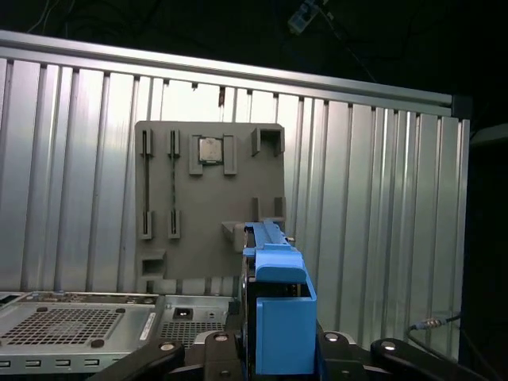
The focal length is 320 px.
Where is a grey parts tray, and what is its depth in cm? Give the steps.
Pixel: (209, 178)
Edge pixels: (210, 122), (210, 276)
Span in the image = 276 - 122 = 154 px
Actual span ≈ 21.6 cm
Distance = focal length · actual span / span in the image = 320 · 21.6 / 154 = 44.9 cm
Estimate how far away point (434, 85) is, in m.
1.462
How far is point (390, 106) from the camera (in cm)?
50.0
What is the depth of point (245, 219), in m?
0.448
